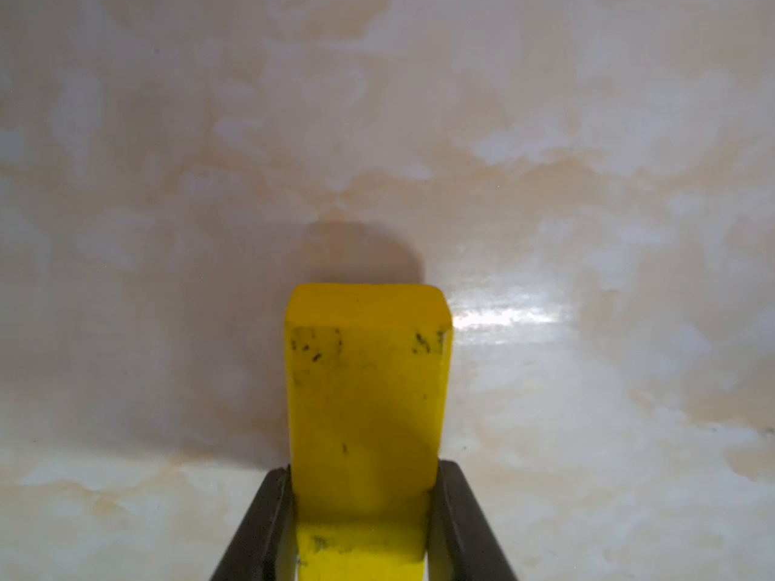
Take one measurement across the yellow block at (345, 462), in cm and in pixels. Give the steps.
Physical size ≈ 2.8 cm
Opposite edges: (292, 462), (436, 462)
Size in the image = 436 - 292 = 144 px
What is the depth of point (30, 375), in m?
0.09
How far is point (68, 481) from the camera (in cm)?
10.1
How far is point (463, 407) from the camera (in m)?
0.10
